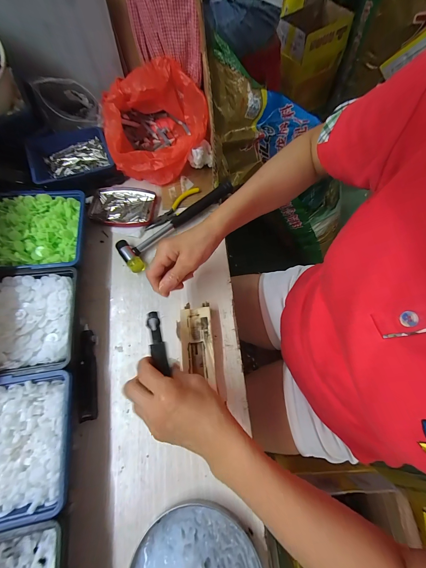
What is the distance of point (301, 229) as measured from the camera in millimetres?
897

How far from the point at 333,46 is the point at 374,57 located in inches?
8.23

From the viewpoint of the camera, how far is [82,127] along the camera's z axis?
1.492 feet

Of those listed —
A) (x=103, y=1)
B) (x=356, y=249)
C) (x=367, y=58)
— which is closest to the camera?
(x=356, y=249)

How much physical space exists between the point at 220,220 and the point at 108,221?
24.3 centimetres

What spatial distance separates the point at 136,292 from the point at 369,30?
5.230 feet

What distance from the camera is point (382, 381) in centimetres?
20.6

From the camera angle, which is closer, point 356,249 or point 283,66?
point 356,249

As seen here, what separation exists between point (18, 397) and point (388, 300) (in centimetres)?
41.3

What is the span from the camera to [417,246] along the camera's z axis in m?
0.19

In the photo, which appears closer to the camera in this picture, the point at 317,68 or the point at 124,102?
the point at 124,102

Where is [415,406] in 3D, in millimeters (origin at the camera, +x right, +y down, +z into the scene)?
(152, 91, 179)

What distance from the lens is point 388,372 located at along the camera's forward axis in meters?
0.20

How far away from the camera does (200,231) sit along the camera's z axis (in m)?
0.29

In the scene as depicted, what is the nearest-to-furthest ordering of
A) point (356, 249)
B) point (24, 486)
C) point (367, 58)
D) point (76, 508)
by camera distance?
point (356, 249), point (24, 486), point (76, 508), point (367, 58)

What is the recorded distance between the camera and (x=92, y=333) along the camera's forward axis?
35.8 cm

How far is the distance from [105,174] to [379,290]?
47.1 cm

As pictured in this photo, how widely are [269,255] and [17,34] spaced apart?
0.90 m

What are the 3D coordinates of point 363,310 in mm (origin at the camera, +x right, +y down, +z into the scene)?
(146, 25, 228)

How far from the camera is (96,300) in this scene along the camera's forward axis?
385 millimetres

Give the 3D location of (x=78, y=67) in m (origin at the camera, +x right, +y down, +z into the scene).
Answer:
(-0.265, -0.429, 0.444)

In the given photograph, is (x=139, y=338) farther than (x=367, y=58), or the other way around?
(x=367, y=58)

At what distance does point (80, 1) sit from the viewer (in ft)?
1.19
